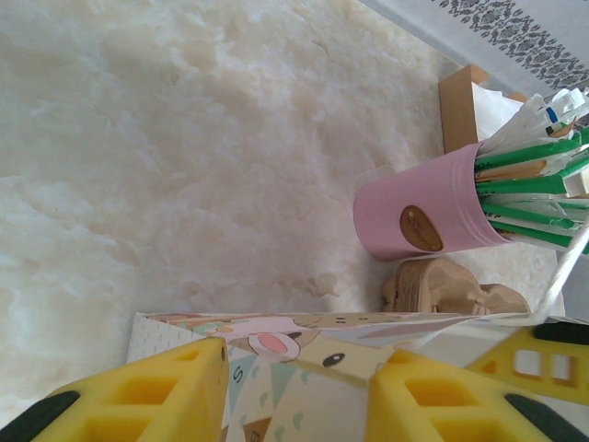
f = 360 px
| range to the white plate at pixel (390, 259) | Not in the image |
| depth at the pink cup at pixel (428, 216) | 356 millimeters |
